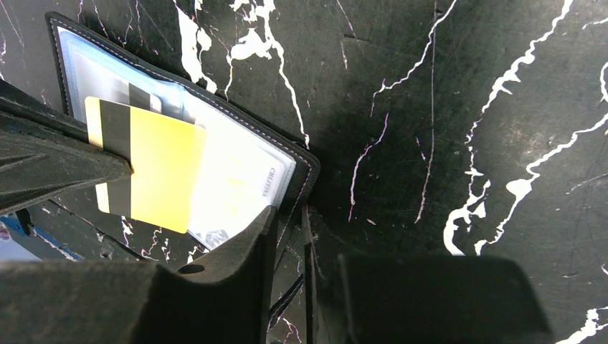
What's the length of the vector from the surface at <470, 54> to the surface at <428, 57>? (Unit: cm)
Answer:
1.2 cm
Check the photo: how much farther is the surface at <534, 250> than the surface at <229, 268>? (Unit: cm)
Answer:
4.0 cm
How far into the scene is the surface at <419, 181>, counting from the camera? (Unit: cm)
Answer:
12.0 cm
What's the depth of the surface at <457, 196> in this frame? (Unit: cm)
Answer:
11.7 cm
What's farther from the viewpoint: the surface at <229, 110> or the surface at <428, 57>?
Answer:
the surface at <229, 110>
